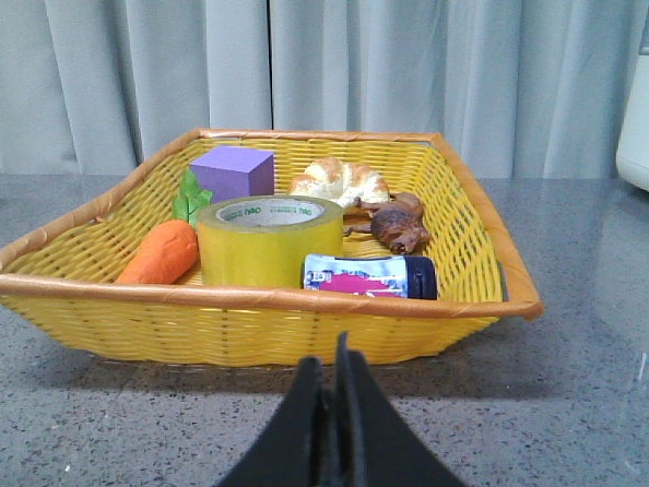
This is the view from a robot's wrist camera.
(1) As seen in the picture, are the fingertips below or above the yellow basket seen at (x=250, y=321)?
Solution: below
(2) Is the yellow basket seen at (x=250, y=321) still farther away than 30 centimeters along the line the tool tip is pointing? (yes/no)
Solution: no
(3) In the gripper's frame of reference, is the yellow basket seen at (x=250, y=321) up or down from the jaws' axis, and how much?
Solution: 5.6 centimeters down
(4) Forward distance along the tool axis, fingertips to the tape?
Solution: 24.0 centimeters
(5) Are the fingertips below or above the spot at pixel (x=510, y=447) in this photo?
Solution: above
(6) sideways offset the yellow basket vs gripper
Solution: 3.9 centimeters left
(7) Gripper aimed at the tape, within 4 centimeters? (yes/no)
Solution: no
